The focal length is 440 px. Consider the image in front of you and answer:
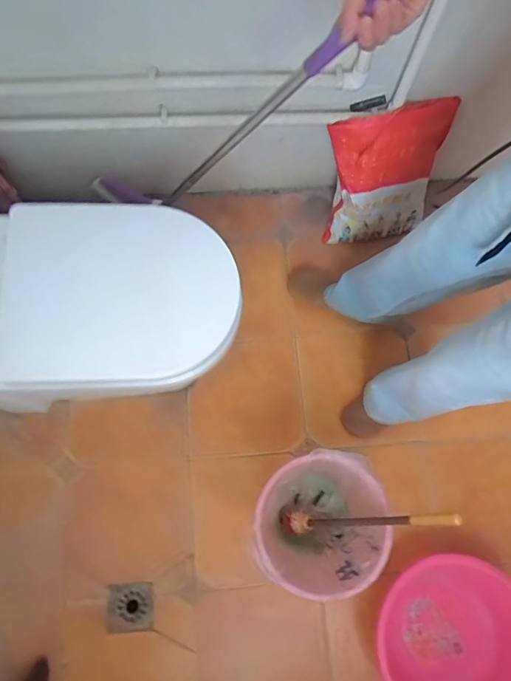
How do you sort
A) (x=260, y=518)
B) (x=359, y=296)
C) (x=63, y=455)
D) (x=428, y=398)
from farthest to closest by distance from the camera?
(x=63, y=455)
(x=359, y=296)
(x=260, y=518)
(x=428, y=398)

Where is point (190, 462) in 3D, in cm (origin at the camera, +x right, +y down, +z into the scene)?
(-16.1, 30.4, 110.5)

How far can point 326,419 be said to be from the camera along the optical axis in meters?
1.158

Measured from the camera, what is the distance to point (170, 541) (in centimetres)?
108.2

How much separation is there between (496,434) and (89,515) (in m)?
1.029

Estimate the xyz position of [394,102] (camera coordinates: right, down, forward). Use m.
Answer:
(0.310, -0.531, 0.991)

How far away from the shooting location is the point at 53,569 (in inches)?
40.44

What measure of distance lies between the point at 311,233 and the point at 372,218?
185mm

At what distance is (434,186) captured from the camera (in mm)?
1198

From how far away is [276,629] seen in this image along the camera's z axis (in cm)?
104.8

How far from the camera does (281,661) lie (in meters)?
1.027

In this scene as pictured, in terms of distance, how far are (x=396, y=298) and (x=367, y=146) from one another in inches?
14.85

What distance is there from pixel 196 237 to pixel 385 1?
0.491 m

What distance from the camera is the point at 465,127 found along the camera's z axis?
1.076 meters

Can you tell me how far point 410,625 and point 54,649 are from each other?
2.669ft

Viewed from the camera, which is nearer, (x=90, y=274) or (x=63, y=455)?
(x=90, y=274)

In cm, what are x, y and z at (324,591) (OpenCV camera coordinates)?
(13.1, 47.5, 84.2)

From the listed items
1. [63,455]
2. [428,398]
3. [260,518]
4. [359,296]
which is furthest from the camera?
[63,455]

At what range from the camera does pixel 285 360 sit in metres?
1.199

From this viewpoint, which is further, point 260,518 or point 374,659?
point 374,659

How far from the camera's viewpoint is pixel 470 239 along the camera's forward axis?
632 millimetres

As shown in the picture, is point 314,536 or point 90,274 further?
point 314,536

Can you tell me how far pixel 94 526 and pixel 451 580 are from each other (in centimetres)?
83.9
